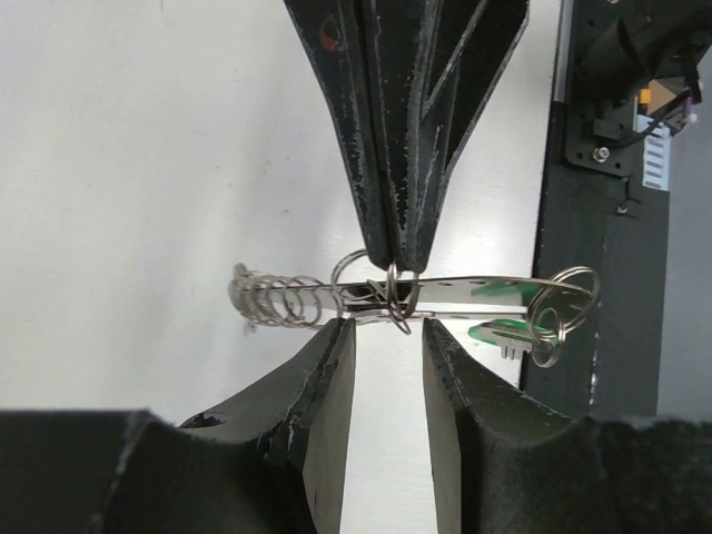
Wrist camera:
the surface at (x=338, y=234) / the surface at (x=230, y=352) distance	0.123 m.
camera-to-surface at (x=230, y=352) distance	0.369 m.
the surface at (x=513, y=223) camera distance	0.414 m.
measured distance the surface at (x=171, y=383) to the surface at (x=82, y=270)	0.104 m.
